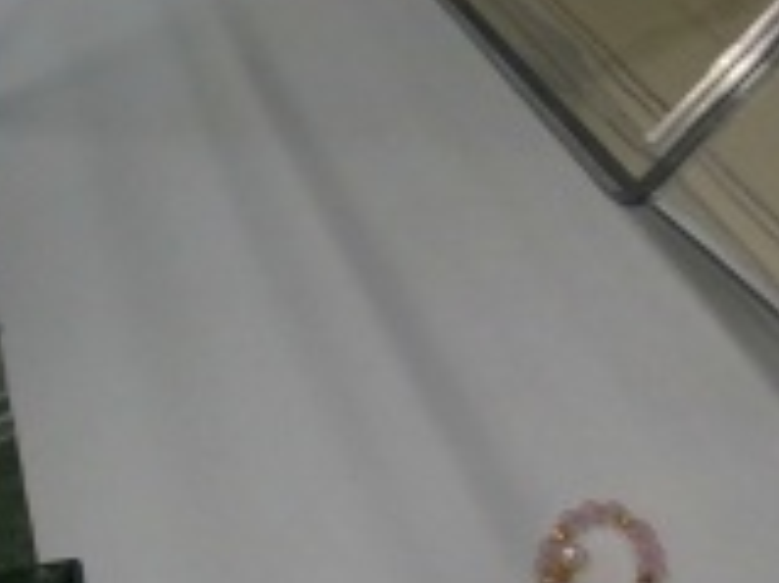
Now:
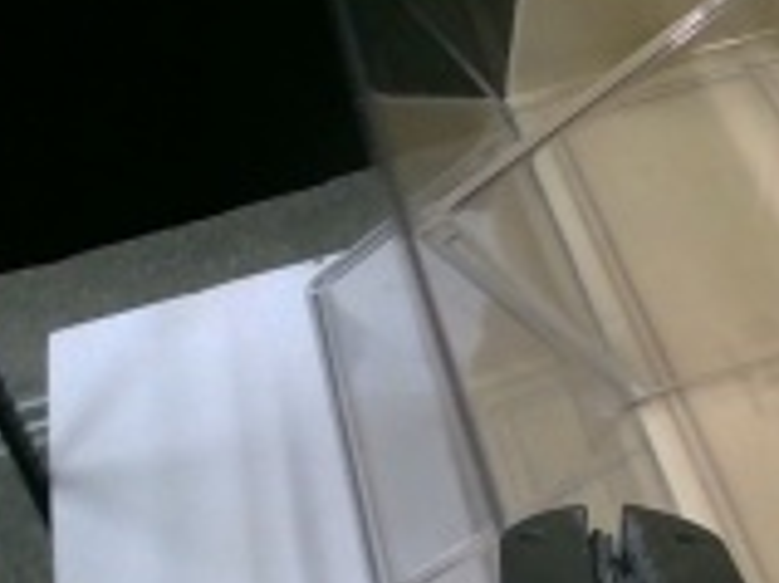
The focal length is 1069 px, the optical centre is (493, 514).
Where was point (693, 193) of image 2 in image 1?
out of view
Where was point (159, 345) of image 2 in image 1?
out of view
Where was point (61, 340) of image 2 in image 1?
out of view
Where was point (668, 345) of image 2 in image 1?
out of view
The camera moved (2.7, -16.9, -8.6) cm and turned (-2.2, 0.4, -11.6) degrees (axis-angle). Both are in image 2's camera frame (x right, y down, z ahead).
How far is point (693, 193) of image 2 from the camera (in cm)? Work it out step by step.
In image 1: out of view, so can't triangulate
Depth by eye ~ 29.4 cm
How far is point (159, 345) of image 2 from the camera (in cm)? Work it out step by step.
In image 1: out of view, so can't triangulate
Depth by eye ~ 47.3 cm
